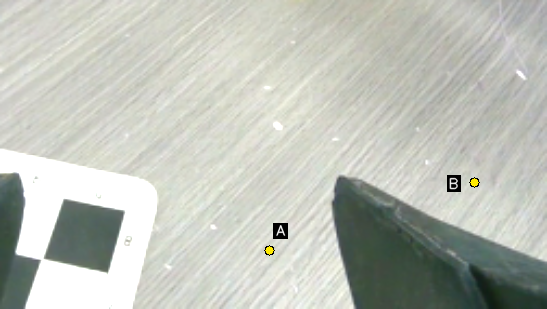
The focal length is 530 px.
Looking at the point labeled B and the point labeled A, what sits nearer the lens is the point labeled A.
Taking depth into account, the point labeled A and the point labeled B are 14.1 cm apart.
